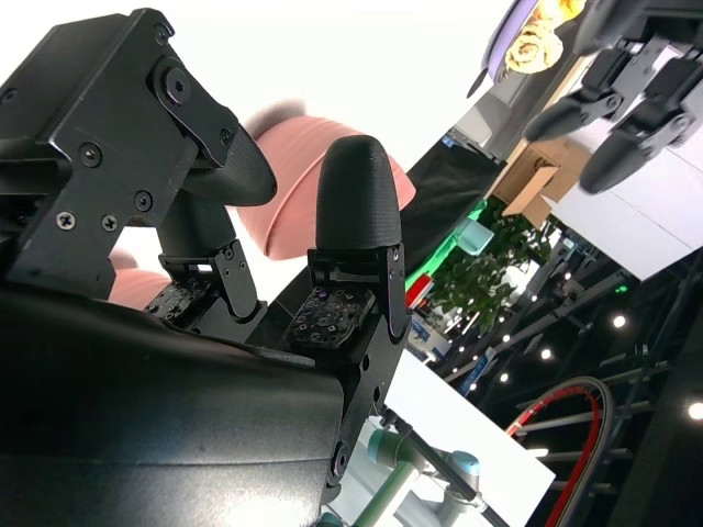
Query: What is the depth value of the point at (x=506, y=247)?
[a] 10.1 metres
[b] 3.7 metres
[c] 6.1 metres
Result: b
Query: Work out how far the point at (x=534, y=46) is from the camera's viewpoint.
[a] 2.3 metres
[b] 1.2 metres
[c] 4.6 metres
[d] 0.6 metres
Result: d
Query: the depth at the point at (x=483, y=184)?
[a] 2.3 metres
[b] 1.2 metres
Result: b
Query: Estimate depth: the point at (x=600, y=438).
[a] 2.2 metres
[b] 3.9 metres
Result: b
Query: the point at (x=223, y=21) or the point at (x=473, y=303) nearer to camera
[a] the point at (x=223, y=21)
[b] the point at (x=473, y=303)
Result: a
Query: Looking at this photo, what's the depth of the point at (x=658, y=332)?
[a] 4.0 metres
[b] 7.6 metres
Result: a
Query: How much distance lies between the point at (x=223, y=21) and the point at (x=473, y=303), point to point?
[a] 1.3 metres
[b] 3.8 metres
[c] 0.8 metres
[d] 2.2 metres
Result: b
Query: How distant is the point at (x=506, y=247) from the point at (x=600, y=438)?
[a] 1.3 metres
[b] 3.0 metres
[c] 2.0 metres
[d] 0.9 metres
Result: c
